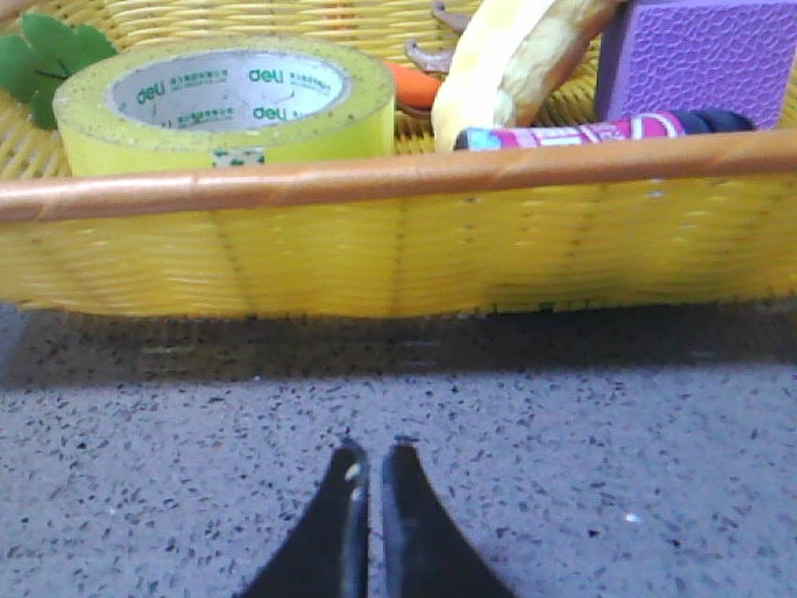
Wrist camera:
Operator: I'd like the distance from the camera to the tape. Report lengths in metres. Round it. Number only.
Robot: 0.27
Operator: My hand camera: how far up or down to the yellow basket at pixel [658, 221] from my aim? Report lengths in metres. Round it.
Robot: up by 0.04
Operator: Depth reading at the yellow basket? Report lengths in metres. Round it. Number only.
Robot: 0.16
